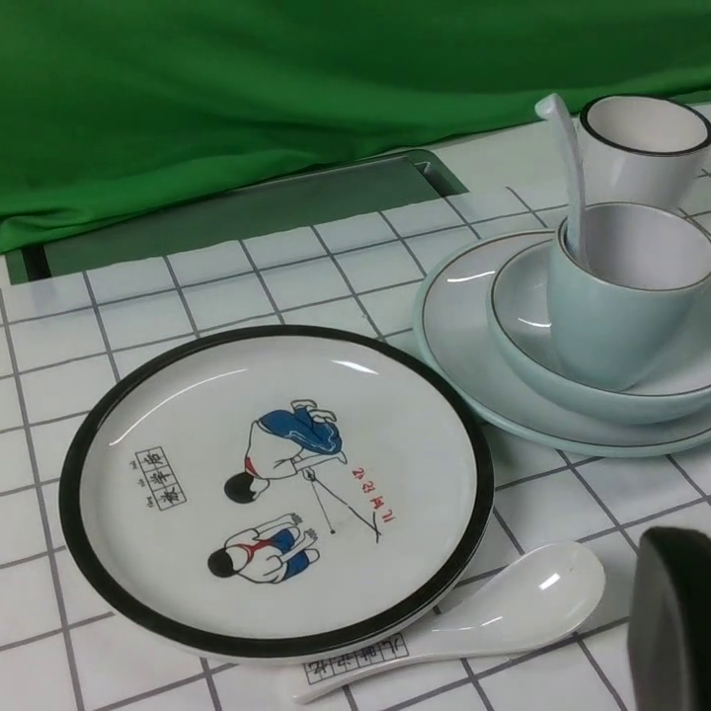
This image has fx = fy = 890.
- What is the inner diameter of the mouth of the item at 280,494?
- 17.4 centimeters
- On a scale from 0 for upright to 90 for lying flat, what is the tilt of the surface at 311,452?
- 89 deg
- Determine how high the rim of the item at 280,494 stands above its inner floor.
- 1.7 centimeters
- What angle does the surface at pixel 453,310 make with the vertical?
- 75 deg
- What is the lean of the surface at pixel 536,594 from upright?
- 61 deg
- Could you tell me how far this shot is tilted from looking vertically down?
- 48 deg
